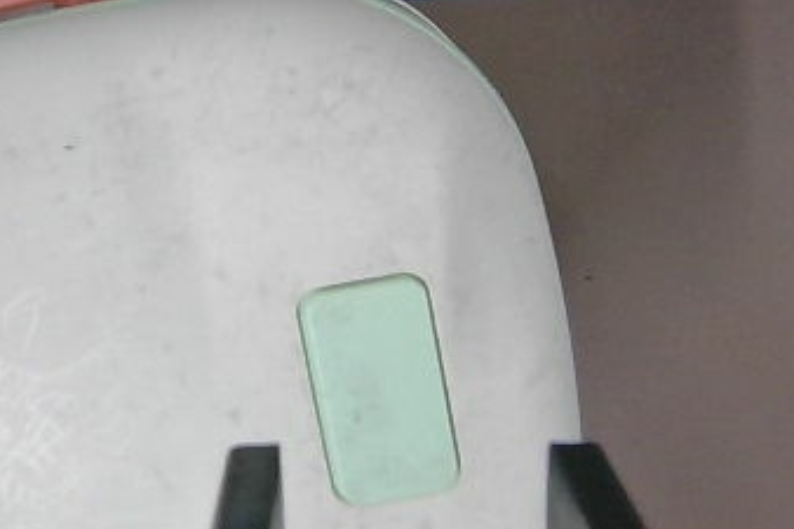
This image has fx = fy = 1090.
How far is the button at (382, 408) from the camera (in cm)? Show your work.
Physical span ≈ 4.6 cm
Edge pixels: (358, 280), (400, 502)
Span in pixels = √((400 - 358)² + (502 - 280)²) = 226 px
Depth = focal length × physical span / span in pixels = 1090 × 4.6 / 226 = 22.2 cm
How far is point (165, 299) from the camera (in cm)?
21.2
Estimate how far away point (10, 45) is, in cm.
21.8
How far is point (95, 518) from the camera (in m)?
0.22
